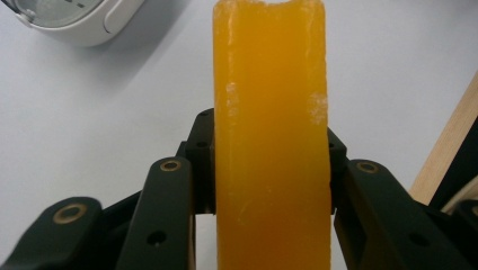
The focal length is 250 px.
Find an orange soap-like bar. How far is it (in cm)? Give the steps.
Location: (273, 163)
Edge pixels: (216, 135), (326, 134)
Apparent size = √((326 − 216)² + (135 − 134)²) = 110 px
Real size ≈ 3.4 cm
Distance = focal length × real size ÷ apparent size = 250 × 3.4 ÷ 110 = 7.7 cm
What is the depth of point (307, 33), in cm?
7.4
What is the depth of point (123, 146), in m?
0.193
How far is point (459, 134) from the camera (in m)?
0.212
